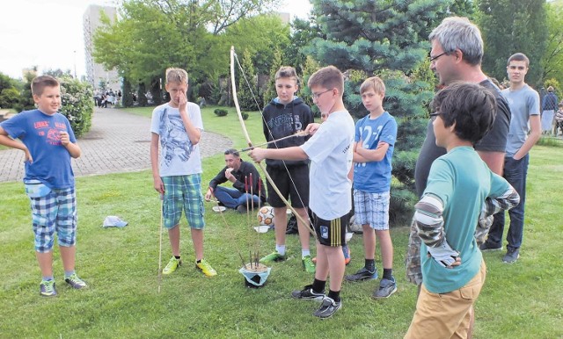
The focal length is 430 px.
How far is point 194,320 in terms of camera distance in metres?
3.39

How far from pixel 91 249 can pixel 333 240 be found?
3192mm

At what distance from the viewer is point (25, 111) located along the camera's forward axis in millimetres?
3828

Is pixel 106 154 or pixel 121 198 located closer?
pixel 121 198

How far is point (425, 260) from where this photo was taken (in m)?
2.16

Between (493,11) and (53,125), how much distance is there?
87.9 ft

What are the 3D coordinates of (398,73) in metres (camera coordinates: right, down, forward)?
(1.49, -1.23, 5.48)

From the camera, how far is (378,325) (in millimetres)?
3318

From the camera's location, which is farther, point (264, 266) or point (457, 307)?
point (264, 266)

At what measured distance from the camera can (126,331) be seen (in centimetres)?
322

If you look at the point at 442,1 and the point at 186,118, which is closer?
the point at 186,118

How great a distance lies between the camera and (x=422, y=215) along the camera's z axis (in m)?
1.88

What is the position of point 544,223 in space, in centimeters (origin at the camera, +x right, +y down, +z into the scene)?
(360, 74, 589)

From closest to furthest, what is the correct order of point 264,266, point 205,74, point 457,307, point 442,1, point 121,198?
point 457,307, point 264,266, point 442,1, point 121,198, point 205,74

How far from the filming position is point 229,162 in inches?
252

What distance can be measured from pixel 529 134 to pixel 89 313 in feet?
15.1

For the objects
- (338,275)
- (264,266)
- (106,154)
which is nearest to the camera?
(338,275)

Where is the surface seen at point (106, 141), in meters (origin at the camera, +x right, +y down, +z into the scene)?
(-6.49, -1.03, 15.98)

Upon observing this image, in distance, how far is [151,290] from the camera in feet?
12.9

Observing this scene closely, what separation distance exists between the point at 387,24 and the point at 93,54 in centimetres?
4496

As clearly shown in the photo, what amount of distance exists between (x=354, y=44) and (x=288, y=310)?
3.26 metres

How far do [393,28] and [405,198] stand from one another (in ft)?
6.96

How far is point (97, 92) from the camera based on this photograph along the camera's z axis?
5103cm
